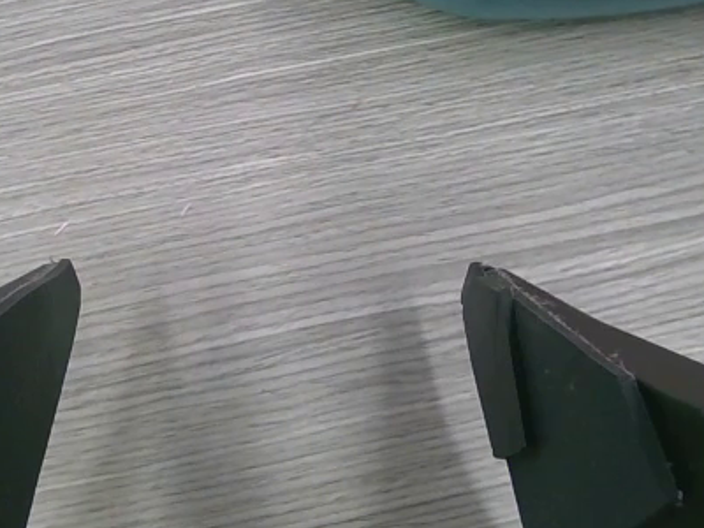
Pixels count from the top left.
From the camera, how far is point (x=682, y=215)? A rough figure will do.
0.21 meters
From the camera, how far is point (x=518, y=29)? A rough figure will do.
0.24 meters
From the camera, how far is point (x=474, y=321)? A rough figure will do.
0.16 meters
From the camera, how far is point (x=199, y=469)? A rough figure will do.
0.18 meters
